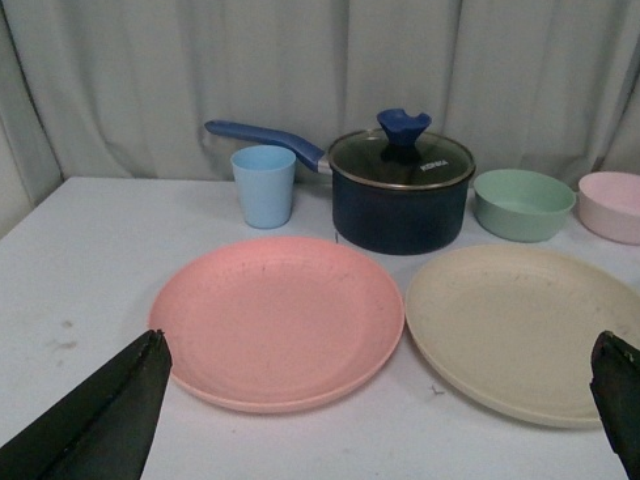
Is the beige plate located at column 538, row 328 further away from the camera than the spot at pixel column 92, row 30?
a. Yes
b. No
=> b. No
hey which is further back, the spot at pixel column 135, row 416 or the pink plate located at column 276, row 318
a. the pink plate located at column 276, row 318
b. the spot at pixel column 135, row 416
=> a. the pink plate located at column 276, row 318
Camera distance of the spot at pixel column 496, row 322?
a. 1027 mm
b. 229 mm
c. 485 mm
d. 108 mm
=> c. 485 mm
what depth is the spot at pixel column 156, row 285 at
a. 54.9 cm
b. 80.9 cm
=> a. 54.9 cm
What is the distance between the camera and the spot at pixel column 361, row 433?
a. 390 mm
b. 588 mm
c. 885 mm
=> a. 390 mm
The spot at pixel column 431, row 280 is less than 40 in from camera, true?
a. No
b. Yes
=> b. Yes
